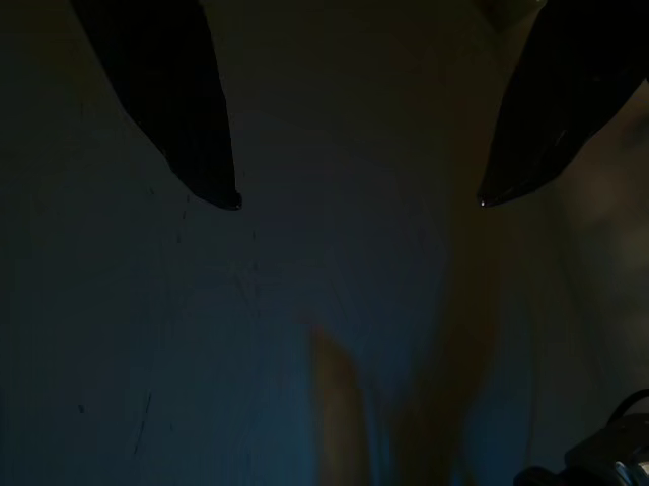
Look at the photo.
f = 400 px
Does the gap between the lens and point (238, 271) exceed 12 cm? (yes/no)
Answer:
Yes
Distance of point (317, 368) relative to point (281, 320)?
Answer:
4.1 cm
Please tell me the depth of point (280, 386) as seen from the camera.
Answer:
23.8 cm
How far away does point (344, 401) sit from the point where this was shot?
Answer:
26.9 cm
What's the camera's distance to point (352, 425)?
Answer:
26.9 cm
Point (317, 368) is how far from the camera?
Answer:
26.0 cm
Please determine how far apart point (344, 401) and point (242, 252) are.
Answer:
12.1 cm
